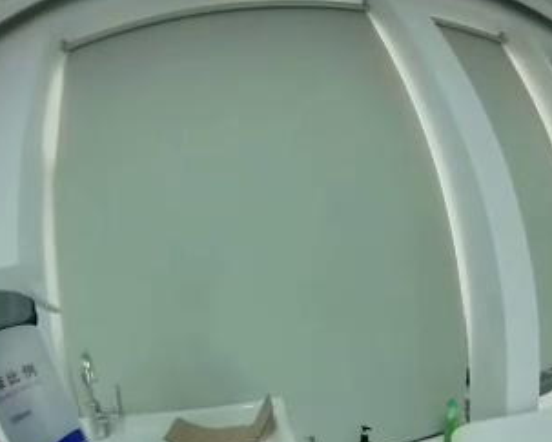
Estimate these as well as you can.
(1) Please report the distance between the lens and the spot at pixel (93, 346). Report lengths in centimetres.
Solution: 76.5 centimeters
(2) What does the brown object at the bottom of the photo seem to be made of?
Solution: Cardboard
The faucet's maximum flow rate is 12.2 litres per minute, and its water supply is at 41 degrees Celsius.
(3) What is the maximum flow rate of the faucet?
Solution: The faucet's maximum flow rate is 12.2 litres per minute.
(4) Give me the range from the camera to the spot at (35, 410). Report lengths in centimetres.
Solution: 12.1 centimeters
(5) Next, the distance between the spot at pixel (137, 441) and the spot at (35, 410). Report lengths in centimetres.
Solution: 54.9 centimeters
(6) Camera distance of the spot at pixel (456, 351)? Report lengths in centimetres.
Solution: 91.3 centimeters
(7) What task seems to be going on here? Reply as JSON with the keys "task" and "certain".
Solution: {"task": "possibly cleaning around a sink", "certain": false}
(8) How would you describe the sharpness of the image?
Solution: Somewhat soft and grainy
